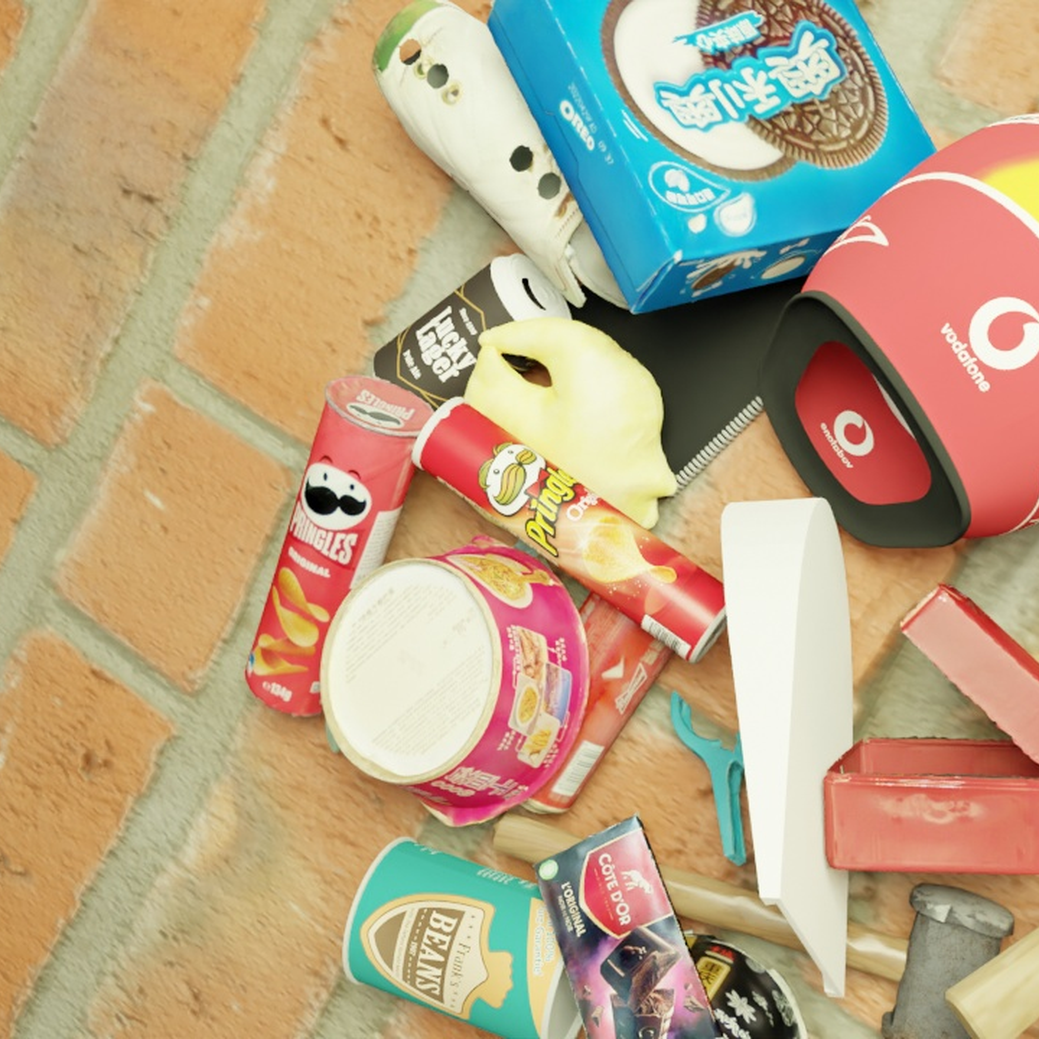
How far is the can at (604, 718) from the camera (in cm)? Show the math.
Opposite edges: (641, 628), (523, 806)
Physical span across the line of sight ≈ 13.8 cm
Apparent span = sqrt((641 - 523)^2 + (806 - 628)^2) = 214 px
Focal length ≈ 1320 px
Depth = focal length * physical span / apparent span = 1320 * 13.8 / 214 = 85.1 cm
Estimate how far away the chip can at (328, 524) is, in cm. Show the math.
Opposite edges: (384, 379), (285, 712)
Physical span across the line of sight ≈ 23.3 cm
Apparent span = sqrt((384 - 285)^2 + (712 - 379)^2) = 347 px
Depth = focal length * physical span / apparent span = 1320 * 23.3 / 347 = 88.6 cm
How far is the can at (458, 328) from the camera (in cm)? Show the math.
Opposite edges: (379, 377), (536, 266)
Physical span across the line of sight ≈ 12.9 cm
Apparent span = sqrt((536 - 379)^2 + (377 - 266)^2) = 192 px
Depth = focal length * physical span / apparent span = 1320 * 12.9 / 192 = 88.7 cm
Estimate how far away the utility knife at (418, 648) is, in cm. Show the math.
Opposite edges: (425, 558), (423, 775)
Physical span across the line of sight ≈ 14.8 cm
Apparent span = sqrt((425 - 423)^2 + (775 - 558)^2) = 217 px
Depth = focal length * physical span / apparent span = 1320 * 14.8 / 217 = 90.0 cm
